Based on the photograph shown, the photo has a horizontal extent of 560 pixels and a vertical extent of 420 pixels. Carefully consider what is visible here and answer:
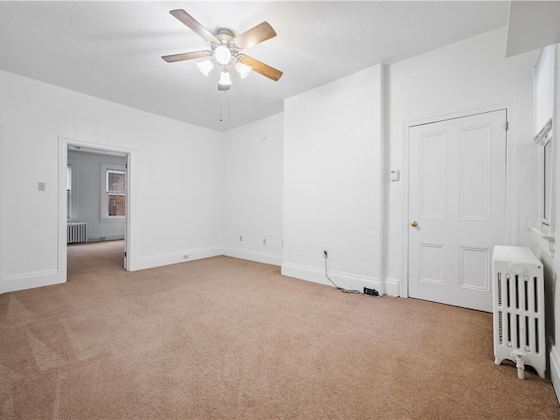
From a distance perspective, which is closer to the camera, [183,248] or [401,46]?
[401,46]

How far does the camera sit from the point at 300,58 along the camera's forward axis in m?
3.04

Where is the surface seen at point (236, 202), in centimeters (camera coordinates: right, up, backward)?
(-94, 17, -563)

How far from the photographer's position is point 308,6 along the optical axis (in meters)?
2.25

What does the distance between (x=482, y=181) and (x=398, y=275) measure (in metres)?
1.35

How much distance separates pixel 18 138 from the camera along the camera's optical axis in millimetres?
3293

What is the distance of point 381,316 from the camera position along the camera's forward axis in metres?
2.64

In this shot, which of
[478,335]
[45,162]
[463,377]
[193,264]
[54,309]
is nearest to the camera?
[463,377]

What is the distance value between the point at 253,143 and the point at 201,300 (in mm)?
3347

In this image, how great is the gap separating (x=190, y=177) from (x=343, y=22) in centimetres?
390

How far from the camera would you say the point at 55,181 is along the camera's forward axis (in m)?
3.58

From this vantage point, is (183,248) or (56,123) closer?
(56,123)

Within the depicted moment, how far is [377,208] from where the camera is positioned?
3248mm

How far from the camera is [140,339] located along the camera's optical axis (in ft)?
6.93

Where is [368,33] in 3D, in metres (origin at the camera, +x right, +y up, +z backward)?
(0.88, 1.75, -2.63)

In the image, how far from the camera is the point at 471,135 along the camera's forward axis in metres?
2.79

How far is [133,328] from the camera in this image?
2.31 metres

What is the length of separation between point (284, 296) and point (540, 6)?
119 inches

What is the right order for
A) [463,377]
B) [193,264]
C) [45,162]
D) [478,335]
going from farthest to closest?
[193,264] → [45,162] → [478,335] → [463,377]

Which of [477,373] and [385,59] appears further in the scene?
[385,59]

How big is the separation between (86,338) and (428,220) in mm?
3544

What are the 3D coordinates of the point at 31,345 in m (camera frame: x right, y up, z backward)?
(-1.95, -1.06, -1.98)

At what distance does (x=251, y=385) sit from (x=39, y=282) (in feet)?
11.8
